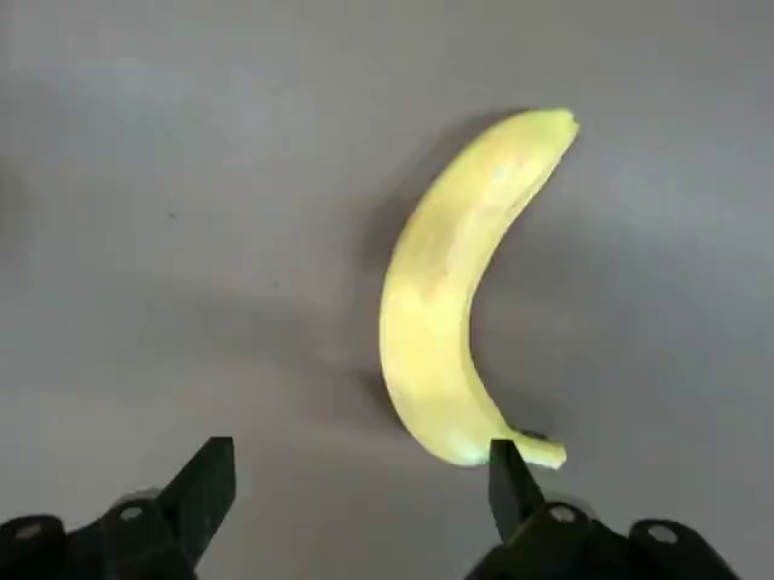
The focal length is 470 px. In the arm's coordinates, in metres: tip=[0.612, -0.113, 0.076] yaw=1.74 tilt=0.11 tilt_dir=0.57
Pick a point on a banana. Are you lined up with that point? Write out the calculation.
Banana: at (461, 220)
Where the gripper would land: (368, 363)
Error right in the image ≈ 0.040 m
Error up in the image ≈ 0.071 m
Image right, in the arm's axes = (cos(yaw), sin(yaw)) = (cos(1.74), sin(1.74)) = (-0.168, 0.986)
Image up, in the arm's axes = (-sin(yaw), cos(yaw)) = (-0.986, -0.168)
Move = error right × image right + error up × image up = 0.040 × (-0.168, 0.986) + 0.071 × (-0.986, -0.168) = (-0.077, 0.028) m
Target = tip + move = (0.612, -0.113) + (-0.077, 0.028) = (0.535, -0.085) m
Distance to move = √((-0.077)² + 0.028²) = 0.082 m
Lined up (within 0.02 m)? 0.082 ≥ 0.02, so no
